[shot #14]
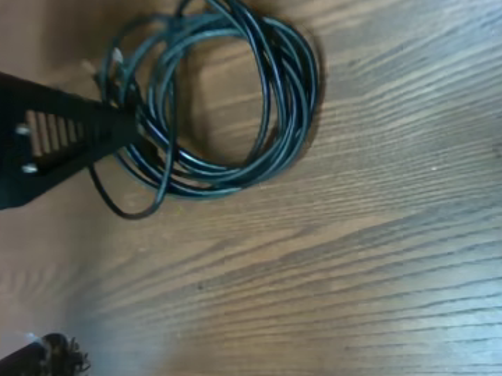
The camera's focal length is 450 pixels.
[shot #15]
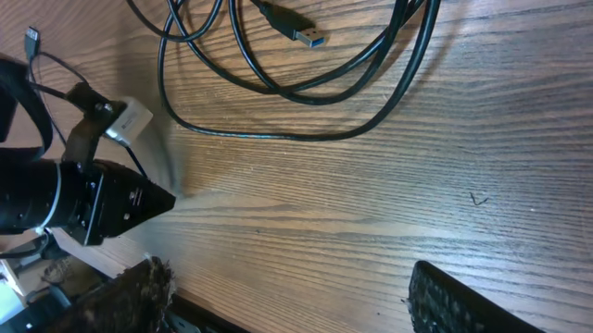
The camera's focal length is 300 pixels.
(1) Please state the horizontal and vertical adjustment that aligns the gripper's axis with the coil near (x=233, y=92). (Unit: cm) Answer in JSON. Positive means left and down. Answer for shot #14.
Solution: {"left_cm": 5.1, "down_cm": -1.0}
